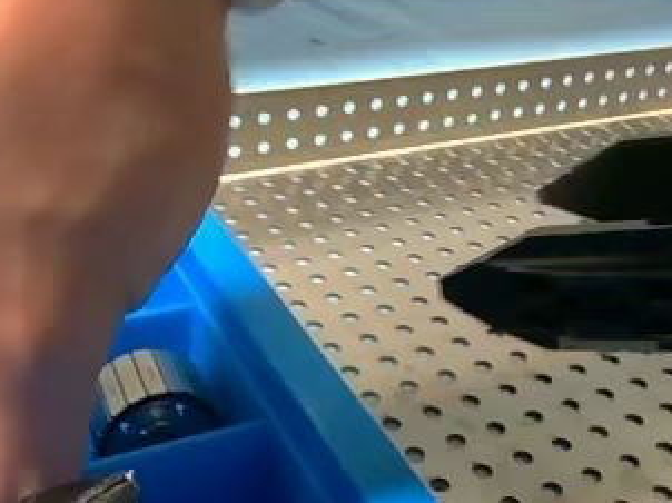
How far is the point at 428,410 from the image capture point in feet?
0.95

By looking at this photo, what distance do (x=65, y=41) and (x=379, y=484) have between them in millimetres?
100

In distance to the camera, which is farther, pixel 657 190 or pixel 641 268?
pixel 657 190

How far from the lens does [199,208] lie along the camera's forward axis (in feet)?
0.45

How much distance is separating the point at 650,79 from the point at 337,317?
298mm

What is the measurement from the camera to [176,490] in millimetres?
203

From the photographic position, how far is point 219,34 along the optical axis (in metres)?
0.13

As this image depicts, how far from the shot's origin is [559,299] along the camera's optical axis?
0.19 m

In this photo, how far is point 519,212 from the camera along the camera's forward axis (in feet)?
1.36

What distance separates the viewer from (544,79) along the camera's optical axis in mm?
493

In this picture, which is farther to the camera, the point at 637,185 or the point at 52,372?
the point at 637,185

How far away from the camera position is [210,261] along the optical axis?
0.24 m

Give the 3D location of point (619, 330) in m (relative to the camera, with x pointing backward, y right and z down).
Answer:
(-0.186, 0.061, 0.017)

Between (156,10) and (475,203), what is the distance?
0.31m

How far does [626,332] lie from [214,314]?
105 millimetres

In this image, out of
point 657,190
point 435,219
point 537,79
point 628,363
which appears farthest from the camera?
point 537,79

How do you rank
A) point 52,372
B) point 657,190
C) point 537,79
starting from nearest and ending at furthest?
1. point 52,372
2. point 657,190
3. point 537,79

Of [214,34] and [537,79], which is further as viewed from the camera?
[537,79]

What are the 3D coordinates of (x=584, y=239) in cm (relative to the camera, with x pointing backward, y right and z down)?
(-18.1, 5.1, -0.2)

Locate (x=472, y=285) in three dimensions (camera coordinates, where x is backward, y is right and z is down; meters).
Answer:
(-0.201, 0.031, 0.008)

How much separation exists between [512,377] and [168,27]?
215 mm

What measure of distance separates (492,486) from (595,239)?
4.30 inches

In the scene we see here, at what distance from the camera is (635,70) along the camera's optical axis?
52.2 centimetres
